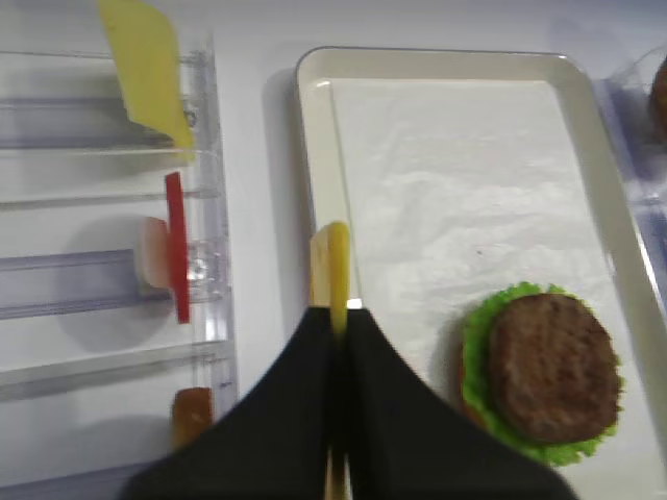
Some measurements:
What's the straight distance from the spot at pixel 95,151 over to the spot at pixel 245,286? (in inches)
5.2 in.
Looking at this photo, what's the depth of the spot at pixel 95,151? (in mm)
336 mm.
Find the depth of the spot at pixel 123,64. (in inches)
10.7 in.
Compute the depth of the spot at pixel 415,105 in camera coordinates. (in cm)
40.5 cm.
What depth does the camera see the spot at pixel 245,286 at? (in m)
0.331 m.
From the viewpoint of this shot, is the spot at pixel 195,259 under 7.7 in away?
No.
